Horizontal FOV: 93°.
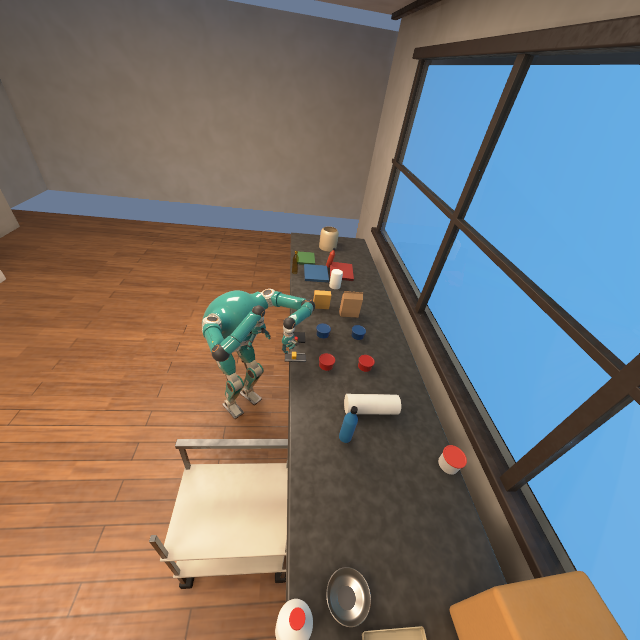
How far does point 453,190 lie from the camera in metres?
2.308

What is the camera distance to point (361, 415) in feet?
5.644

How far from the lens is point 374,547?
4.080 feet

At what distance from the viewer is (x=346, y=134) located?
555.4 cm

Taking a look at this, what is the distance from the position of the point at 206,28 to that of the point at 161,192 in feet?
8.992

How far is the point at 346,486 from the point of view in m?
1.414

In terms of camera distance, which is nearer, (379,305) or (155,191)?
(379,305)

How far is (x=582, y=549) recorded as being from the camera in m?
1.226

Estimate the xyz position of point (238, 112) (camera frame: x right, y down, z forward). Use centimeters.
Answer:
(-140.6, -358.0, 523.2)

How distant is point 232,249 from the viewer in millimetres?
4898

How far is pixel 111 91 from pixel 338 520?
680.2 centimetres

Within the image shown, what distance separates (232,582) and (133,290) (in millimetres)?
3305

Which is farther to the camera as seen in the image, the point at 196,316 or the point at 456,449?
the point at 196,316

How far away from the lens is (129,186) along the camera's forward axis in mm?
5866

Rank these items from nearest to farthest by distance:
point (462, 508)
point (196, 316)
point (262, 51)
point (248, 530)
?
point (462, 508)
point (248, 530)
point (196, 316)
point (262, 51)

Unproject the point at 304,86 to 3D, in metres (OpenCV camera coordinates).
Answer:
(-0.259, -3.900, 5.066)

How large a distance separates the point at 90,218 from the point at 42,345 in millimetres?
3138

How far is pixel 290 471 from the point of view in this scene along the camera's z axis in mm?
1436

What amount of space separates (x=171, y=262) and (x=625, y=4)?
4.633 metres

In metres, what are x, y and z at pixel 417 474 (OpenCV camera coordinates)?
(0.482, 0.764, 1.499)

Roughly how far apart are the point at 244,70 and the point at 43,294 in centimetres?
443.6

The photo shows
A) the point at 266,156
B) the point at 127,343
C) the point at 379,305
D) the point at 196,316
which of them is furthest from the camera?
the point at 266,156

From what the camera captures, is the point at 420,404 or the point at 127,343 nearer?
the point at 420,404
